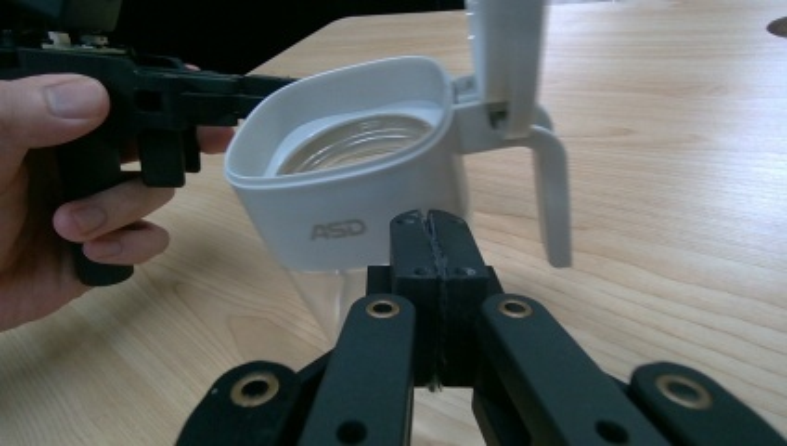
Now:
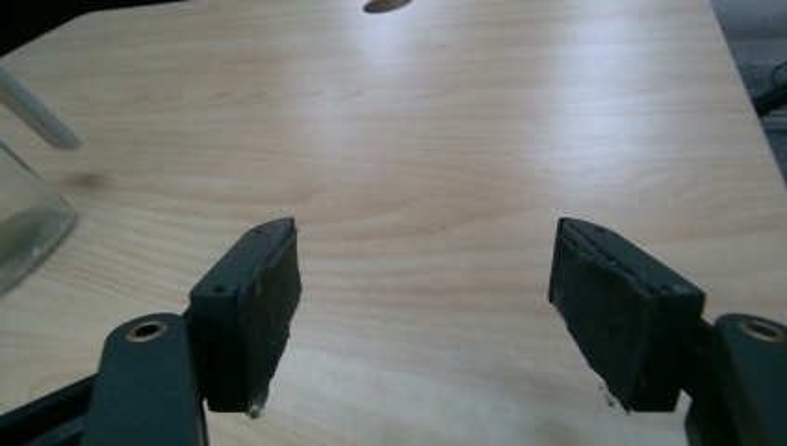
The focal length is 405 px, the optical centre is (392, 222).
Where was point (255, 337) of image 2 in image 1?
on the gripper
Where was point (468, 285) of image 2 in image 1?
out of view
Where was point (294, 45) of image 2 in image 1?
[686, 73]
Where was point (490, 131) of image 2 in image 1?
out of view
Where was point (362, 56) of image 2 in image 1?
out of view
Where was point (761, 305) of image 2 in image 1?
out of view
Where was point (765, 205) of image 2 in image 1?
out of view
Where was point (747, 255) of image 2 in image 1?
out of view
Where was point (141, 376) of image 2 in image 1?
on the gripper
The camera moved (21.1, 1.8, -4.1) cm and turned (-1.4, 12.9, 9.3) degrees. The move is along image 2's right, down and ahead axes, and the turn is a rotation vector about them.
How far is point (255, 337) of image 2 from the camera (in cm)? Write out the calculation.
In image 1: it moves with the camera, so can't triangulate
Depth by eye ≈ 7.2 cm
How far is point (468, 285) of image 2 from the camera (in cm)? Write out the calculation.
In image 1: out of view, so can't triangulate
Depth by eye ≈ 15.9 cm
